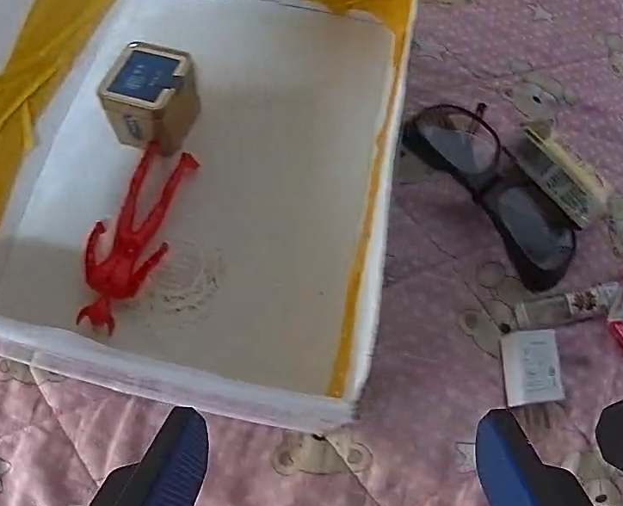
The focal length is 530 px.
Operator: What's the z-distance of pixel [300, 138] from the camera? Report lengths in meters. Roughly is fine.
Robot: 0.34 meters
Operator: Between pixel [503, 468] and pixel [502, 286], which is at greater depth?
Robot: Pixel [502, 286]
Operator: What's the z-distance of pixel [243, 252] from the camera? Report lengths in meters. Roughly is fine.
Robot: 0.31 meters
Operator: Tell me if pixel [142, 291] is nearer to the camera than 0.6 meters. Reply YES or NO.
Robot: YES
